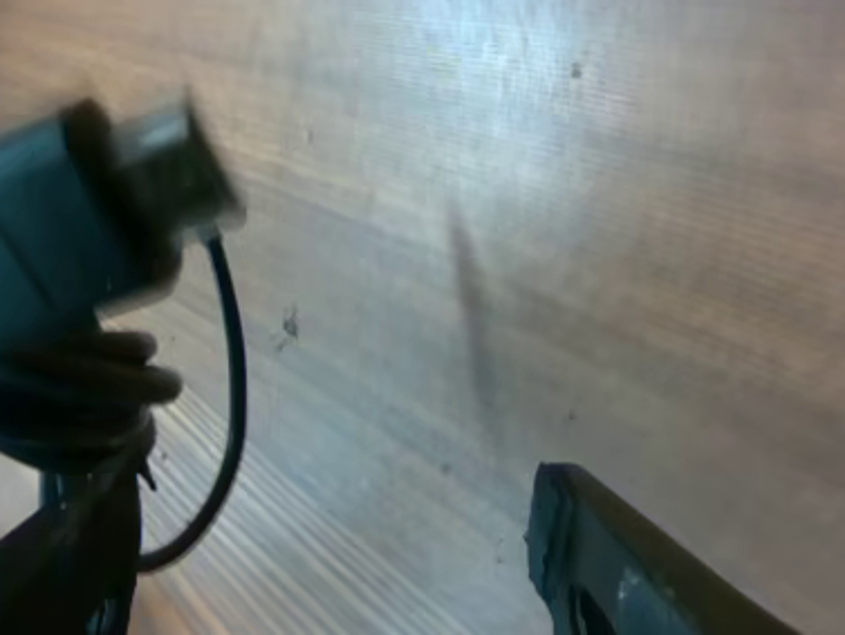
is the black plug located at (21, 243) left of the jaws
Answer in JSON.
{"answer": true}
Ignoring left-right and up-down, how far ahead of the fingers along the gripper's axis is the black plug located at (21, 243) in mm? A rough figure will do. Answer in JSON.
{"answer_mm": 29}
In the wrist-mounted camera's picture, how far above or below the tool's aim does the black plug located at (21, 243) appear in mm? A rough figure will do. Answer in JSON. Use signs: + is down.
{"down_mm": -23}
